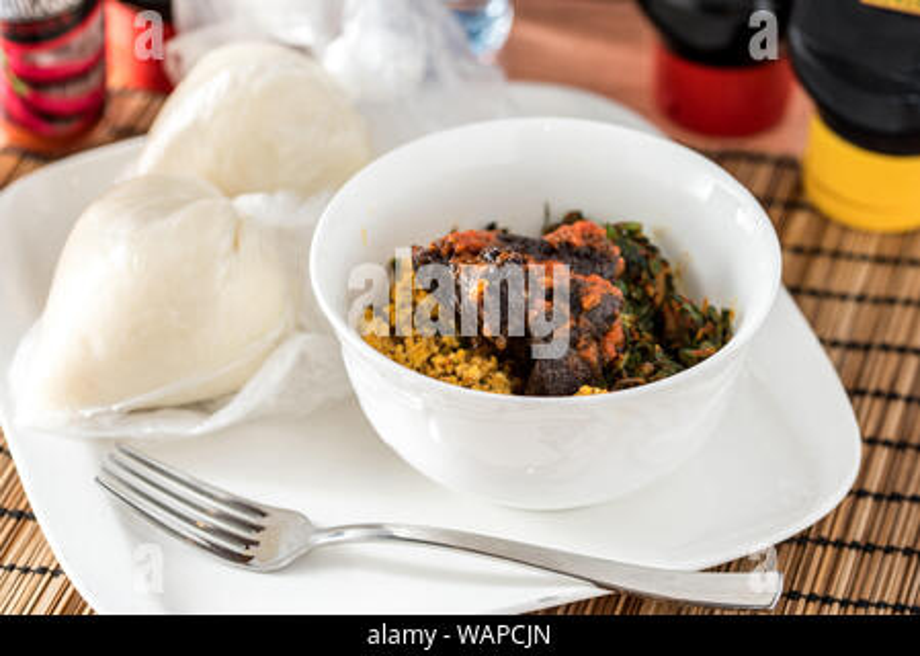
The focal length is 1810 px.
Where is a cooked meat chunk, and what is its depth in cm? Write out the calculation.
Location: (576, 316)
Edge pixels: (453, 232), (619, 355)
Span in the image = √((619 - 453)² + (355 - 232)²) = 207 px
Physical span ≈ 5.9 cm
Depth = focal length · physical span / span in the image = 1810 · 5.9 / 207 = 51.6 cm
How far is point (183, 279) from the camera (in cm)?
54.3
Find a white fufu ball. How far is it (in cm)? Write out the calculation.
Location: (156, 304)
Edge pixels: (19, 394), (271, 230)
Span in the image = √((271 - 19)² + (394 - 230)²) = 301 px
Physical span ≈ 9.1 cm
Depth = focal length · physical span / span in the image = 1810 · 9.1 / 301 = 54.7 cm
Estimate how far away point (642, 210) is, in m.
0.571
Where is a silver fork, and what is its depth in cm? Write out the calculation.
Location: (294, 540)
Edge pixels: (97, 478), (773, 601)
Span in the image = √((773 - 97)² + (601 - 478)²) = 687 px
Physical span ≈ 19.6 cm
Depth = focal length · physical span / span in the image = 1810 · 19.6 / 687 = 51.6 cm
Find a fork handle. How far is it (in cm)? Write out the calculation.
Location: (584, 564)
Edge pixels: (322, 531), (777, 597)
Span in the image = √((777 - 322)² + (597 - 531)²) = 460 px
Physical span ≈ 12.7 cm
Depth = focal length · physical span / span in the image = 1810 · 12.7 / 460 = 50.0 cm
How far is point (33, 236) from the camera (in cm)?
61.5
